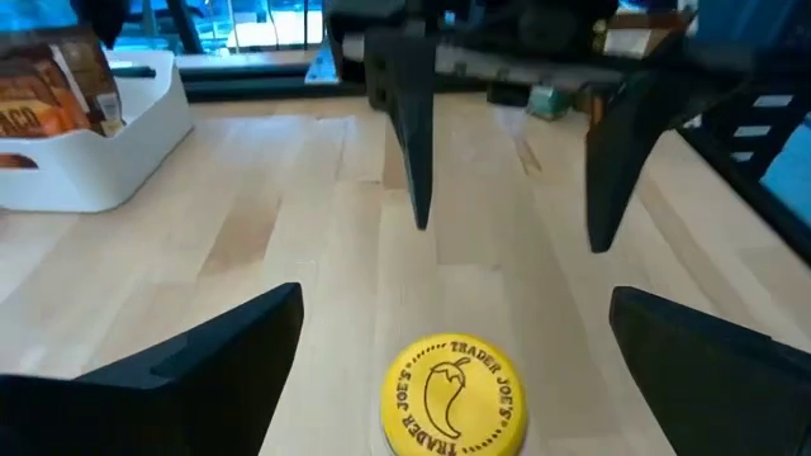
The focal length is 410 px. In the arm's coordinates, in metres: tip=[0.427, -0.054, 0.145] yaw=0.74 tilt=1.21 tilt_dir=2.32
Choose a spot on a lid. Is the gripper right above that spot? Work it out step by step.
Lid: at (451, 394)
Going straight down, the gripper lands at: (443, 382)
Error right in the picture ≈ 0.002 m
Error up in the picture ≈ -0.005 m
Picture right, in the arm's axes = (cos(yaw), sin(yaw)) = (cos(0.74), sin(0.74)) = (0.738, 0.674)
Picture up, in the arm's axes = (-sin(yaw), cos(yaw)) = (-0.674, 0.738)
Move = error right * picture right + error up * picture up = 0.002 * (0.738, 0.674) + (-0.005) * (-0.674, 0.738) = (0.005, -0.002) m
New position = tip + move = (0.427, -0.054) + (0.005, -0.002) = (0.432, -0.056) m
Distance to move = sqrt(0.005^2 + (-0.002)^2) = 0.005 m
Lined up (within 0.02 m)? 0.005 < 0.02, so yes
